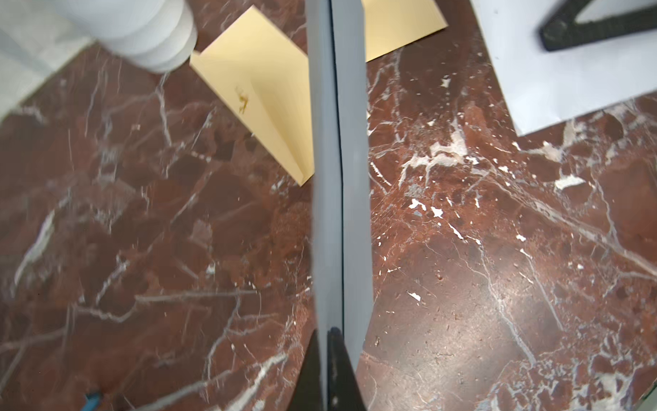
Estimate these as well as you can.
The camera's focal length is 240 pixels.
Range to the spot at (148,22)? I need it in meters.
From where the picture was taken, the spot at (148,22) is about 0.251 m away.

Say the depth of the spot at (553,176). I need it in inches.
The estimated depth of the spot at (553,176) from the camera is 9.7 in.

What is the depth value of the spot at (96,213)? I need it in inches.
From the lens, the spot at (96,213) is about 11.6 in away.

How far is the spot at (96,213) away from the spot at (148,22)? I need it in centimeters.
A string stretched from the spot at (96,213) to the spot at (148,22) would measure 21.4 cm.

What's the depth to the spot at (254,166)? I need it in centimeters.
In this image, the depth of the spot at (254,166) is roughly 28.3 cm.

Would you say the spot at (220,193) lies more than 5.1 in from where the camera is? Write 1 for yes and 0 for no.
1

